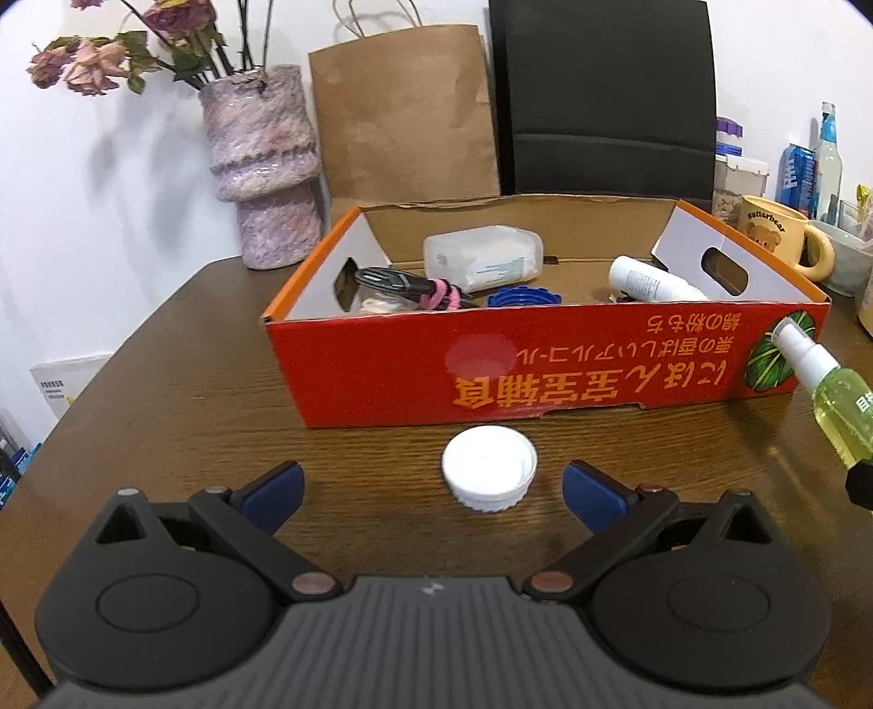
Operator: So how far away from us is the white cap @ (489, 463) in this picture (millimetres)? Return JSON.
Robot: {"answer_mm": 175}
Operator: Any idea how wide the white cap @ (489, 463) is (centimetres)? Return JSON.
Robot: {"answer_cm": 4.1}
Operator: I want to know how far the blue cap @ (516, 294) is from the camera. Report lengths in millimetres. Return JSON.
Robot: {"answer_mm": 291}
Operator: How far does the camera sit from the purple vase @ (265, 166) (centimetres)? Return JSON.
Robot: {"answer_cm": 38.2}
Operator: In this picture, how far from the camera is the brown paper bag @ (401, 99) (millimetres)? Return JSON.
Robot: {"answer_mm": 395}
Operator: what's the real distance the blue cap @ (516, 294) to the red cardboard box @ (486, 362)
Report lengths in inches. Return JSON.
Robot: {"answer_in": 4.6}
